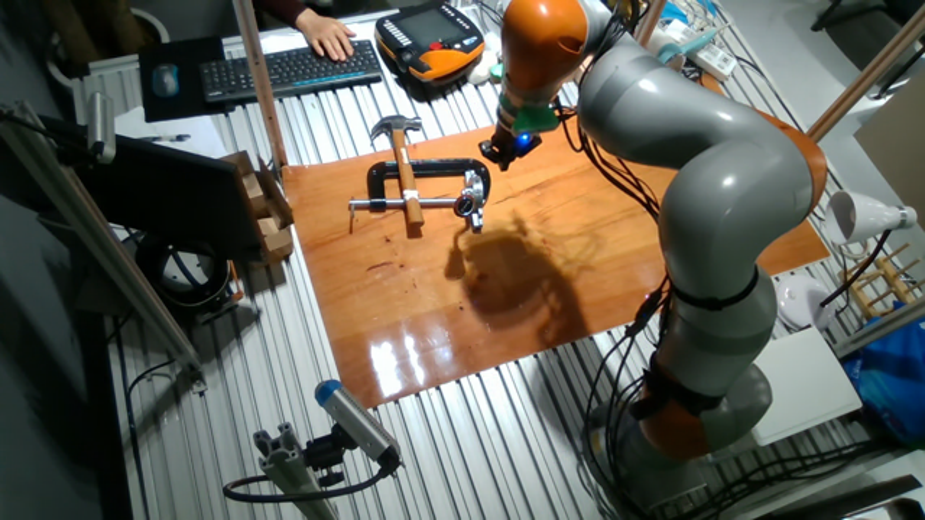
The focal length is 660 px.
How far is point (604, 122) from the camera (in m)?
0.865
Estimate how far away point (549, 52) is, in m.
0.947
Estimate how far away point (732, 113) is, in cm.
81.1
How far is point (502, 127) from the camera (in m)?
1.184
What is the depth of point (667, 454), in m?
0.964
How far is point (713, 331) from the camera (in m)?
0.856
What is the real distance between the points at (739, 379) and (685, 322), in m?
0.111
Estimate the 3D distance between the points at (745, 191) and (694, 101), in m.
0.161
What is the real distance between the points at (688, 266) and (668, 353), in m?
0.206
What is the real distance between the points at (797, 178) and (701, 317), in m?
0.212
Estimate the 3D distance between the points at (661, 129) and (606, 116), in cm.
7.3
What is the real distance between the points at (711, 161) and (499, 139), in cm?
52.3
